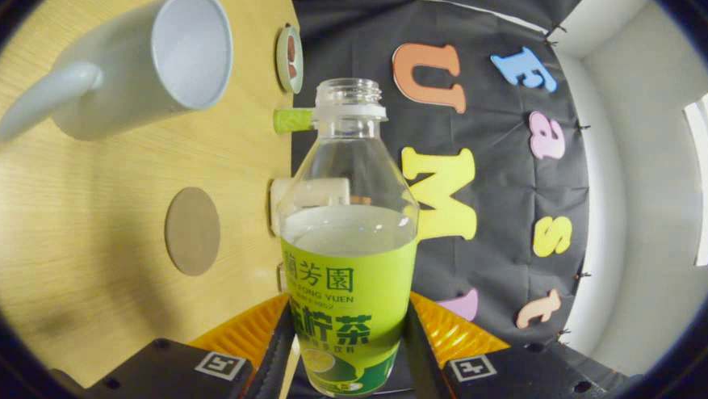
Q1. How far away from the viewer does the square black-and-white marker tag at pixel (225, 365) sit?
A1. 5.9cm

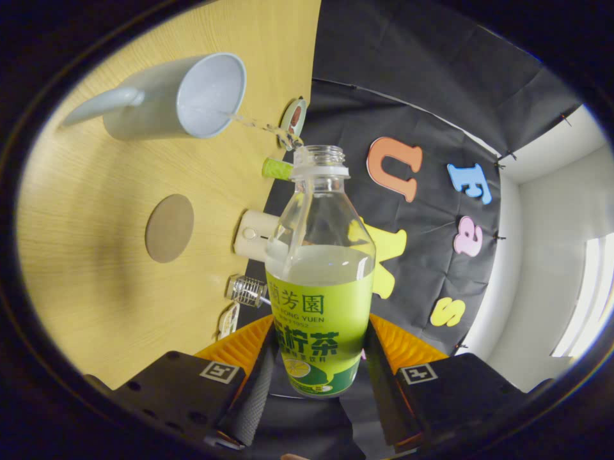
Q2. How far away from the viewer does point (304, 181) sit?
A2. 10.3cm

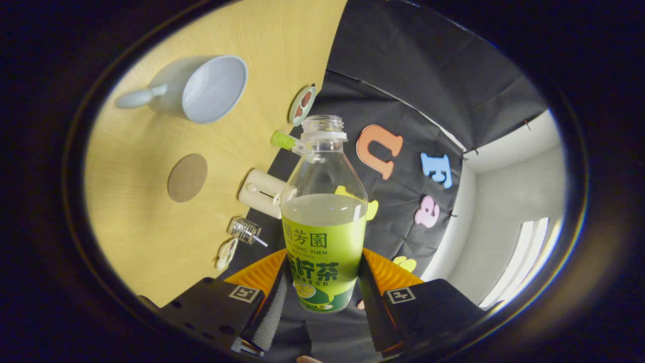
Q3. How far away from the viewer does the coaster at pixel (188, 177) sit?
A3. 24.4cm

